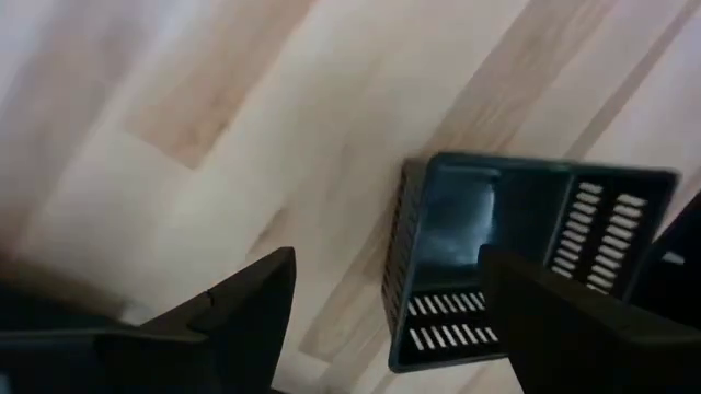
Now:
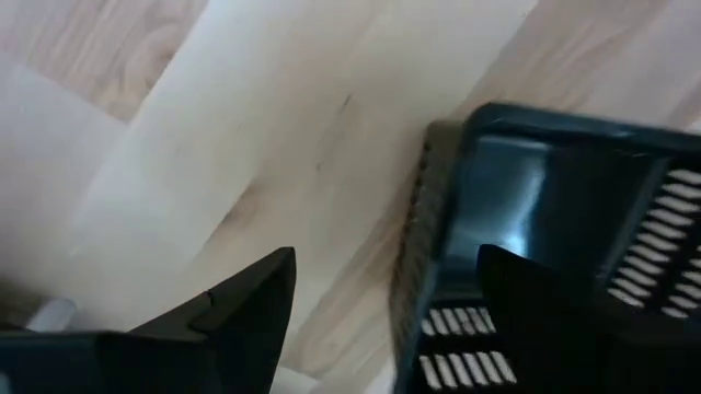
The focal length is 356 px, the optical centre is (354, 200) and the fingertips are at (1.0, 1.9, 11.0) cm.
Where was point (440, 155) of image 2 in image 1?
[413, 182]
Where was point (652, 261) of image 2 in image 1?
[571, 251]
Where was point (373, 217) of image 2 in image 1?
[367, 228]
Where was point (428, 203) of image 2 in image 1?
[408, 216]
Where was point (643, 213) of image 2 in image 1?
[565, 216]
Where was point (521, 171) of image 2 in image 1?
[473, 191]
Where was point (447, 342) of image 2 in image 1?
[428, 319]
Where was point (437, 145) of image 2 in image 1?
[410, 174]
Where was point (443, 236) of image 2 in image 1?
[418, 242]
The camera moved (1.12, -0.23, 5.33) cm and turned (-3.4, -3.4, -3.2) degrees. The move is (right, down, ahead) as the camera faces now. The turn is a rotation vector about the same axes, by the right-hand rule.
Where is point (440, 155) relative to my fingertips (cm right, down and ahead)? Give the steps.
Match in image 1: (413, 182)
Lens distortion: small
Without the rotation = (413, 182) rotated by (3.4, 3.4, 3.2) degrees = (437, 164)
Disparity in y = 164 − 155 = 9 px, too small to triangulate
Depth ≈ 13.3 cm
Right of the camera = (x − centre x) × depth ÷ focal length = (440 − 354) × 13.3 ÷ 356 = 3.2 cm
Down from the camera = (y − centre y) × depth ÷ focal length = (155 − 200) × 13.3 ÷ 356 = -1.7 cm
Offset = (right, down, depth) − fingertips = (3.2, -1.7, 13.3) − (1.0, 1.9, 11.0) = (2.2, -3.6, 2.3) cm
Would the fingertips close on that exact spot? no
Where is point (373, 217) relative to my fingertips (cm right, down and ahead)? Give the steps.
Match in image 1: (367, 228)
Lens distortion: small, but the shift is too small to rely on once the turn is undone
Depth ≈ 15.5 cm
Right of the camera = (x − centre x) × depth ÷ focal length = (373 − 354) × 15.5 ÷ 356 = 0.8 cm
Down from the camera = (y − centre y) × depth ÷ focal length = (217 − 200) × 15.5 ÷ 356 = 0.7 cm
Offset = (right, down, depth) − fingertips = (0.8, 0.7, 15.5) − (1.0, 1.9, 11.0) = (-0.2, -1.2, 4.5) cm
Would the fingertips close on that exact spot? no
